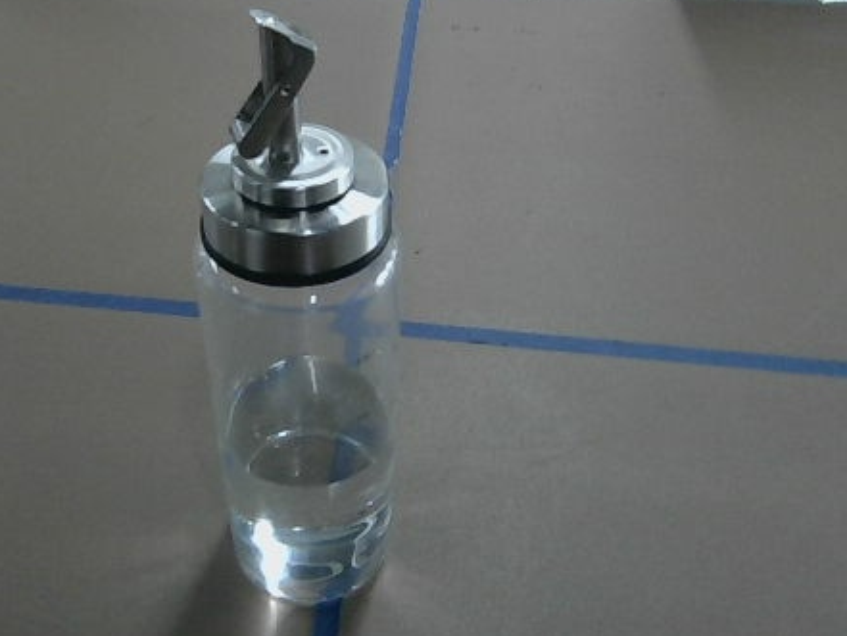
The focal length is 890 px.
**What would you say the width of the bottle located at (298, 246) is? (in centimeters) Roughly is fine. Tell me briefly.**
To fit around the bottle located at (298, 246), the fingers should spread 6 cm.

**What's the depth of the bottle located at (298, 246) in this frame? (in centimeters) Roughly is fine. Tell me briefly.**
The bottle located at (298, 246) appears at a camera distance of 22 cm.

